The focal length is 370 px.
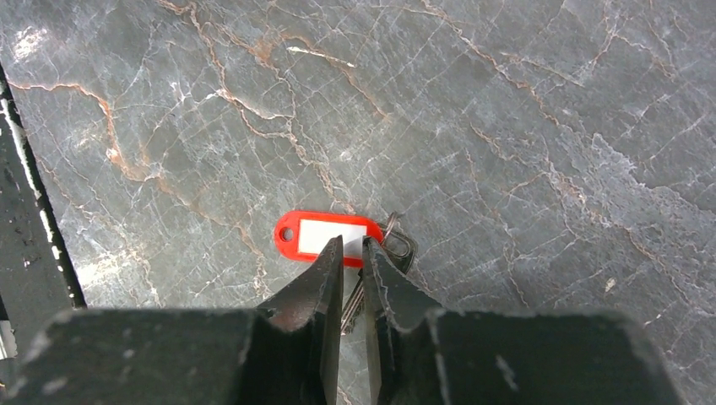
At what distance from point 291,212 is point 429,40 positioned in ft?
0.320

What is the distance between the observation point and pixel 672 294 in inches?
5.50

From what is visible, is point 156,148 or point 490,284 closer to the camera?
point 490,284

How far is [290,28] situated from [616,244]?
0.169m

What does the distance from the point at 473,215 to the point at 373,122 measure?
2.32 inches

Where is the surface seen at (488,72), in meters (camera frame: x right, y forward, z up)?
(0.056, 0.155, 0.056)

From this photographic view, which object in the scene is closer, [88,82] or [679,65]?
[679,65]

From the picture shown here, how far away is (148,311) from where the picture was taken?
33mm

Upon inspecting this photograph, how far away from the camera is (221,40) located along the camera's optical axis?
17.6cm

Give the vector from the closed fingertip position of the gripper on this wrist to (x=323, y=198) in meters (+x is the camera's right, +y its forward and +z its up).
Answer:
(-0.013, 0.014, 0.019)

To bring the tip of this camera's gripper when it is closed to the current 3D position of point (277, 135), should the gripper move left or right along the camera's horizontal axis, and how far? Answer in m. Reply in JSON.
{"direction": "left", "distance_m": 0.035}

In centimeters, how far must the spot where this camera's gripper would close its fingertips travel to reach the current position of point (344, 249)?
1.0

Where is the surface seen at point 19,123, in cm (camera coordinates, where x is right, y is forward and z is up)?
(-17.9, 19.3, 4.3)

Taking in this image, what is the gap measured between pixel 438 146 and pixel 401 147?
16 millimetres

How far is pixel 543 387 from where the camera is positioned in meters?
0.029

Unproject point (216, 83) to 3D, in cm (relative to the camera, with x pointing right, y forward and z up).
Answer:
(-6.7, 17.5, 5.8)

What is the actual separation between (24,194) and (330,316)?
195mm

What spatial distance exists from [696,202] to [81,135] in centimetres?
27.9

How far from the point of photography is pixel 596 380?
0.029m

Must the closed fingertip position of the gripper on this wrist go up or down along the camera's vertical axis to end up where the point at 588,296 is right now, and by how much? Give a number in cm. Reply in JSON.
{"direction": "down", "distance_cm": 2.0}

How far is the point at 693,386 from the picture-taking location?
13.7 centimetres

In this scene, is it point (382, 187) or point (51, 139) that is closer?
point (382, 187)

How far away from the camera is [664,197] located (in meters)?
0.142

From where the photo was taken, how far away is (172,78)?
179mm

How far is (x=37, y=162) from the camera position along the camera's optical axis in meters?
0.189
